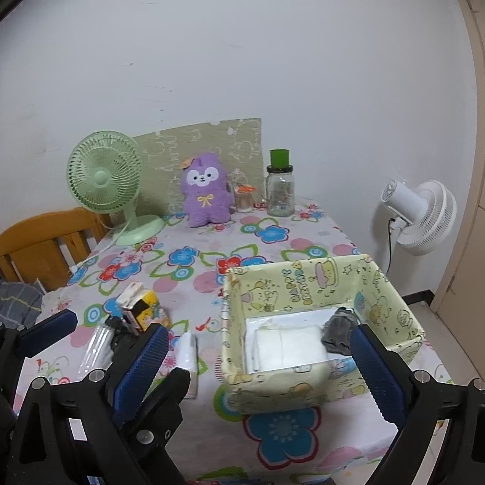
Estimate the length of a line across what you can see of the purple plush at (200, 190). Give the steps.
Physical size ≈ 12.5 cm
Edges: (182, 193), (226, 186)
Size in the image = √((226 − 182)² + (193 − 186)²) = 45 px
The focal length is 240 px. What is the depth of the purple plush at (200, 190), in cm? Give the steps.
Depth = focal length × physical size ÷ size in the image = 240 × 12.5 ÷ 45 = 66.7 cm
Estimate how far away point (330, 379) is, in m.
0.175
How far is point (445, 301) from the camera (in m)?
1.062
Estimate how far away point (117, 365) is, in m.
0.072
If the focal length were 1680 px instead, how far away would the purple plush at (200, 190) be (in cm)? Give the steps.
Depth = focal length × physical size ÷ size in the image = 1680 × 12.5 ÷ 45 = 466.7 cm
